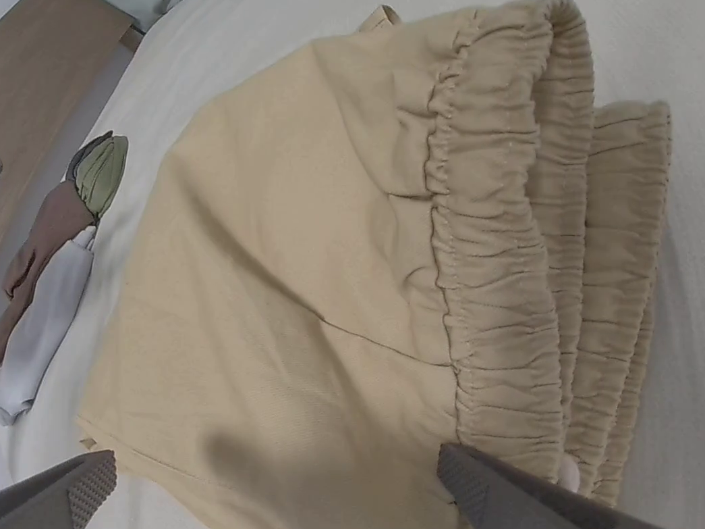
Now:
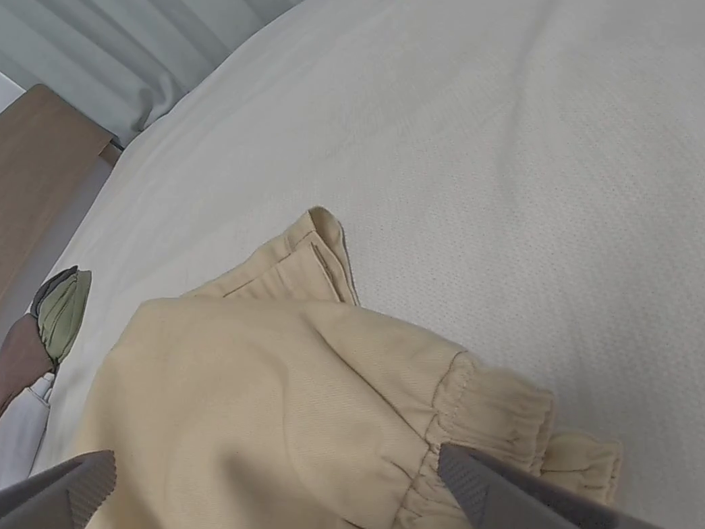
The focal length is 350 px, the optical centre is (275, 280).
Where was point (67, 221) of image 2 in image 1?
[90, 106]
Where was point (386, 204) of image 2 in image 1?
[445, 6]
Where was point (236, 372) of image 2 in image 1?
[324, 107]
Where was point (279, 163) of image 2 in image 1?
out of view
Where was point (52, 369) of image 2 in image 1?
[93, 222]
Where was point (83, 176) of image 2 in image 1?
[105, 61]
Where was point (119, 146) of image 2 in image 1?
[140, 30]
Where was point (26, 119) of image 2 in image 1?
[45, 7]
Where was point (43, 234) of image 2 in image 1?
[67, 118]
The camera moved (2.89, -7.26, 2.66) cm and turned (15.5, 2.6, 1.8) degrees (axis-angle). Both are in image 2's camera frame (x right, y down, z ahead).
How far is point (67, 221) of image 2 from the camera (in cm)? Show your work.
In image 1: (90, 106)
Lens distortion: too large to triangulate
Depth ≈ 109.1 cm
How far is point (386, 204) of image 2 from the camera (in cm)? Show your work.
In image 1: (445, 6)
Lens distortion: too large to triangulate
Depth ≈ 17.0 cm
